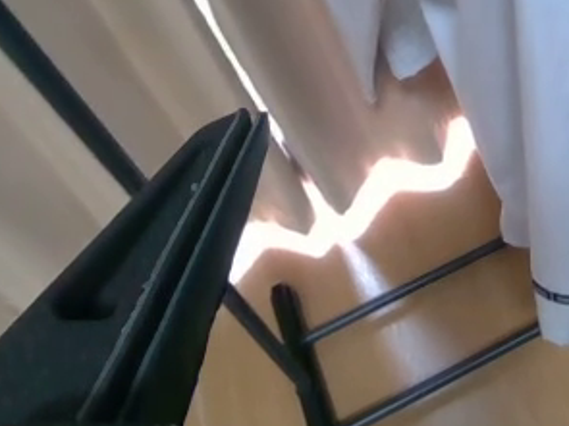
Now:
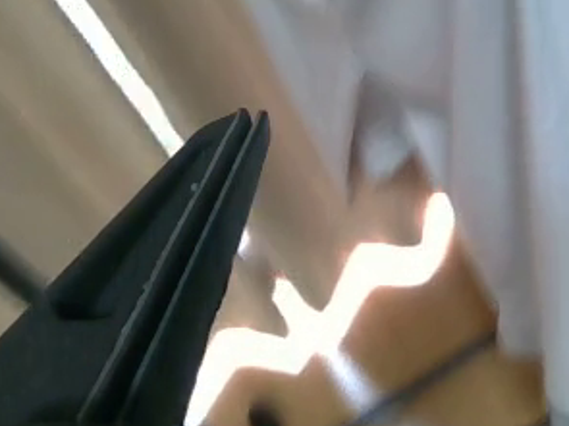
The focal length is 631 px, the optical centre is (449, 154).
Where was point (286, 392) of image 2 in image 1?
[307, 273]
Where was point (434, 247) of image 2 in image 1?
[455, 160]
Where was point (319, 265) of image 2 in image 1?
[343, 168]
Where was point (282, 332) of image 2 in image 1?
[306, 227]
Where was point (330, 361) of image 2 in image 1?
[349, 253]
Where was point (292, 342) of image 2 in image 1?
[313, 238]
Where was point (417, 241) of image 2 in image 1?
[439, 153]
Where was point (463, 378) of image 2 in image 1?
[469, 278]
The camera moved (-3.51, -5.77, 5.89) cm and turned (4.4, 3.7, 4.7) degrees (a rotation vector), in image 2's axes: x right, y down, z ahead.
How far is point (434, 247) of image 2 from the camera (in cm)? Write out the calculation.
Match in image 1: (455, 160)
Lens distortion: small
Without the rotation = (455, 160) rotated by (-4.4, -3.7, -4.7) degrees = (417, 210)
Disparity in y = 210 - 247 = -37 px
Pixels from centre = 210 - 154 = 56 px
Depth = (focal length * move down - pixels from centre * move ahead) / disparity = (631 * (-5.77) - 56 * 5.89) / (-37) = (-3640.87 - 329.84) / (-37) = -3970.71 / (-37) = 107.3 cm
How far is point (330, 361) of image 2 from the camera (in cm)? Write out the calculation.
Match in image 1: (349, 253)
Lens distortion: small
Without the rotation = (349, 253) rotated by (-4.4, -3.7, -4.7) degrees = (316, 315)
Disparity in y = 315 - 361 = -46 px
Pixels from centre = 315 - 154 = 161 px
Depth = (focal length * move down - pixels from centre * move ahead) / disparity = (631 * (-5.77) - 161 * 5.89) / (-46) = (-3640.87 - 948.29) / (-46) = -4589.16 / (-46) = 99.8 cm
